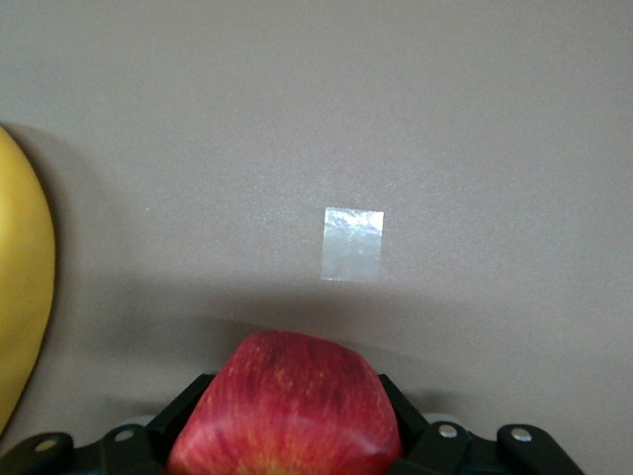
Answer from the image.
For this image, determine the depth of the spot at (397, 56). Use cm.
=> 16.2
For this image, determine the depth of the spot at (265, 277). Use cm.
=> 15.6
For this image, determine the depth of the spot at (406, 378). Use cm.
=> 15.5
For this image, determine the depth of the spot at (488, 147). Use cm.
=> 16.0
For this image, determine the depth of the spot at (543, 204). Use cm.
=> 15.9
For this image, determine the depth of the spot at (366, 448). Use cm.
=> 8.6
